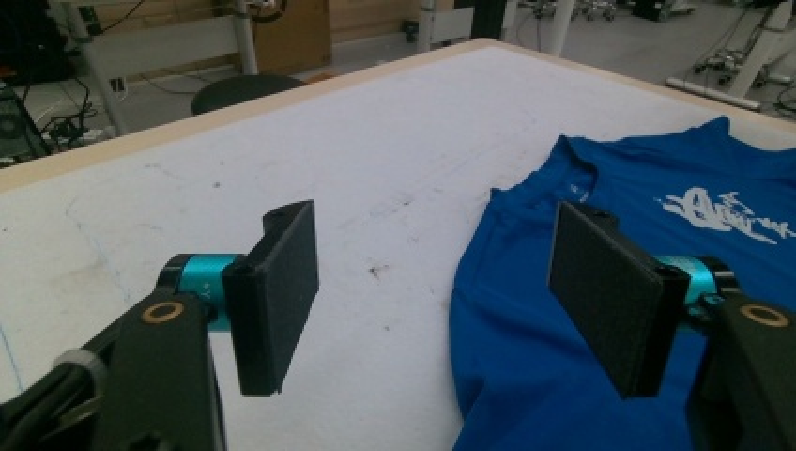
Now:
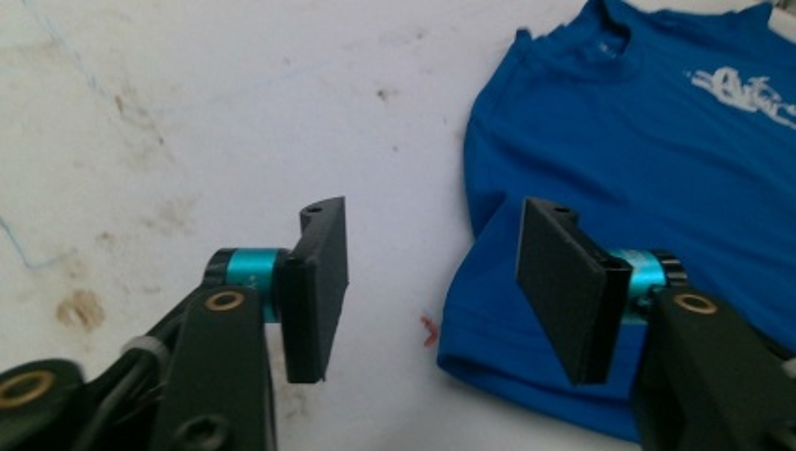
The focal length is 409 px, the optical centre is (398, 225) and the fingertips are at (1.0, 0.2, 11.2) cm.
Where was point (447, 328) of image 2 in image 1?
out of view
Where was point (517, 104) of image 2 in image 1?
[497, 264]
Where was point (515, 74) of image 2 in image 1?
[492, 233]
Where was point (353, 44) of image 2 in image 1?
[348, 222]
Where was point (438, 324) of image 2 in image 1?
out of view
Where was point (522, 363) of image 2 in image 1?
out of view
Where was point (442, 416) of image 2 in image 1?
out of view
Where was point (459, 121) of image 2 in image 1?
[444, 289]
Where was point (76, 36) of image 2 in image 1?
[116, 253]
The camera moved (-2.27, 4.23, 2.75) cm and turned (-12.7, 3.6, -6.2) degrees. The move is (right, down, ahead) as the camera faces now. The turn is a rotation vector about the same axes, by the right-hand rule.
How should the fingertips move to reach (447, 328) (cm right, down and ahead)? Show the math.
In image 1: out of view, so can't triangulate
Depth ≈ 14.8 cm
Right of the camera = (x - centre x) · depth / focal length = (447 - 398) · 14.8 / 409 = 1.8 cm
Down from the camera = (y - centre y) · depth / focal length = (328 - 225) · 14.8 / 409 = 3.7 cm
Offset = (right, down, depth) - fingertips = (1.8, 3.7, 14.8) - (1.0, 0.2, 11.2) = (0.8, 3.5, 3.6) cm
Between the fingers? no
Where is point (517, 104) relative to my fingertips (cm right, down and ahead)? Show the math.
In image 1: (497, 264)
Lens distortion: small
With the camera's turn undone = (497, 264) rotated by (12.7, -3.6, 6.2) degrees = (470, 182)
Shift in y = 182 - 104 = 78 px
Pixels from centre = 182 - 225 = -43 px
Depth = (focal length · move down - pixels from centre · move ahead) / shift = (409 · 4.23 - (-43) · 2.75) / 78 = (1730.07 - (-118.25)) / 78 = 1848.32 / 78 = 23.7 cm
Right of the camera = (x - centre x) · depth / focal length = (517 - 398) · 23.7 / 409 = 6.9 cm
Down from the camera = (y - centre y) · depth / focal length = (104 - 225) · 23.7 / 409 = -7.0 cm
Offset = (right, down, depth) - fingertips = (6.9, -7.0, 23.7) - (1.0, 0.2, 11.2) = (5.9, -7.2, 12.5) cm
Between the fingers? no
